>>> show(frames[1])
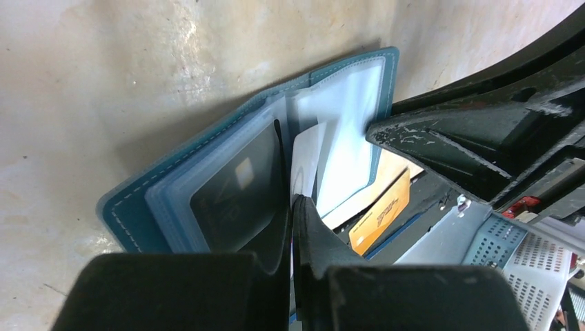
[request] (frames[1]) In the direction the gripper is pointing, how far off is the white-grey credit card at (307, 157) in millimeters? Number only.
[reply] 18
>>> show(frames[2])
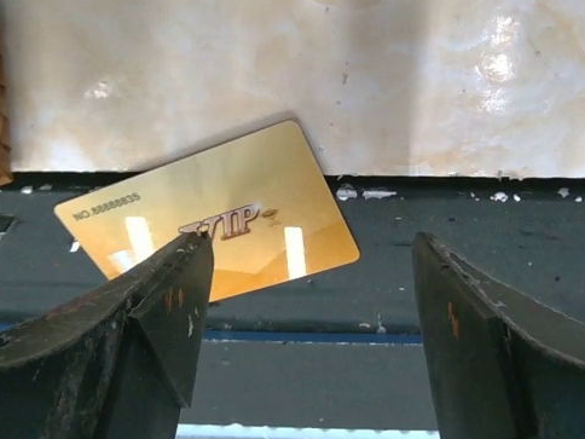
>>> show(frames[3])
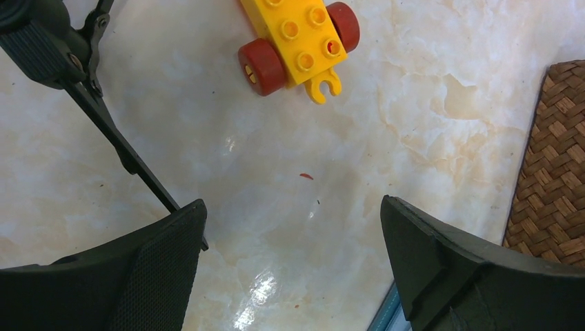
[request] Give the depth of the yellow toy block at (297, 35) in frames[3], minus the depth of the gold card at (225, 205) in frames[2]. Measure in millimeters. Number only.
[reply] -24
